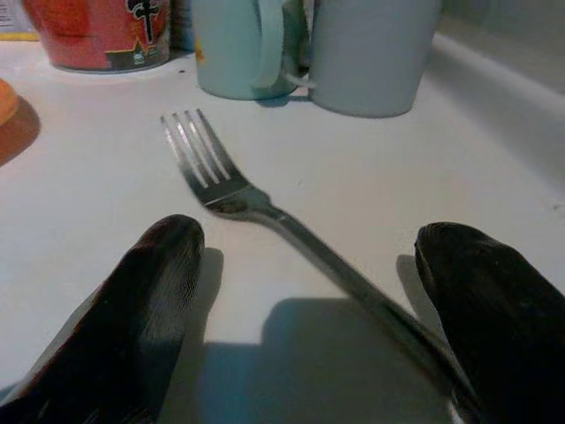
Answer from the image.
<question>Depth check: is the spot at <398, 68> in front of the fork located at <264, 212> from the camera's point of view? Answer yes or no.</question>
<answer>no</answer>
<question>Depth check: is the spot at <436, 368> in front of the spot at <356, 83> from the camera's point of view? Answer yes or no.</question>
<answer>yes</answer>
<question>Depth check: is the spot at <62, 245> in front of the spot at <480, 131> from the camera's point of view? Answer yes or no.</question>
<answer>yes</answer>
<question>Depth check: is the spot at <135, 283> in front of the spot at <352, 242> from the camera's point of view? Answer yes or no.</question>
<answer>yes</answer>
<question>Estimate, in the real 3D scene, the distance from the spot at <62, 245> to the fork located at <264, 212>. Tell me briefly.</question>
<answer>Close to 7.5 centimetres.</answer>
